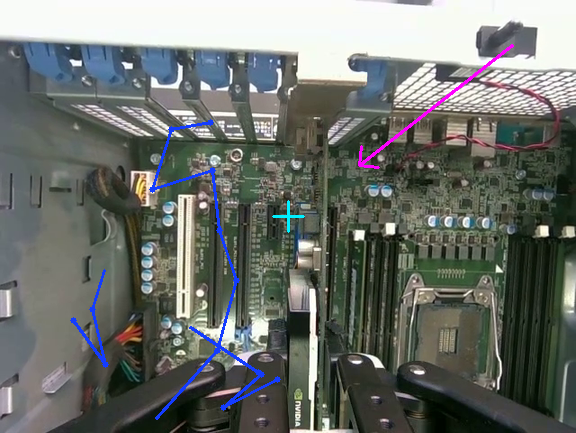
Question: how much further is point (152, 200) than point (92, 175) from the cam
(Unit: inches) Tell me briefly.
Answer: Roughly 1.9 inches farther from the camera.

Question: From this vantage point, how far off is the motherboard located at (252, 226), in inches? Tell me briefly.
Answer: I'd say 10.0 inches.

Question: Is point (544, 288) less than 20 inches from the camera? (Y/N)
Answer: Y

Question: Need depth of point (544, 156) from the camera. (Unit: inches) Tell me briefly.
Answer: That's 10.3 inches.

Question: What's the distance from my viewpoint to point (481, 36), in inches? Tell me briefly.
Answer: 4.2 inches, roughly.

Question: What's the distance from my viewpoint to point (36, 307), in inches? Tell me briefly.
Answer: Maybe 6.0 inches.

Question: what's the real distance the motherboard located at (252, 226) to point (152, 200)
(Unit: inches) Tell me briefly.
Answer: The distance is about 2.7 inches.

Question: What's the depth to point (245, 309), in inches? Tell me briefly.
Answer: Somewhere near 10.0 inches.

